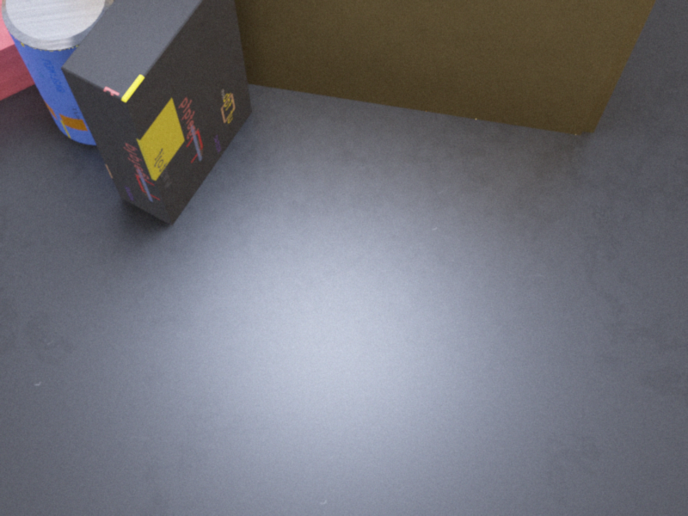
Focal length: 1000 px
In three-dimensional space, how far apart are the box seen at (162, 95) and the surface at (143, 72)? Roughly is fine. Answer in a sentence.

It's about 31 mm.

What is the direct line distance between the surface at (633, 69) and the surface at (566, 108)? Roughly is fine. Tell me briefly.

About 83 mm apart.

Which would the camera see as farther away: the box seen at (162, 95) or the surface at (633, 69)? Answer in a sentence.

The surface at (633, 69) sits farther back.

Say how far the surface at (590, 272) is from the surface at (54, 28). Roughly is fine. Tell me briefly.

Roughly 365 mm.

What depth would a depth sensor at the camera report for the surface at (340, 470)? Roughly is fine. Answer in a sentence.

The camera is 605 mm from the surface at (340, 470).

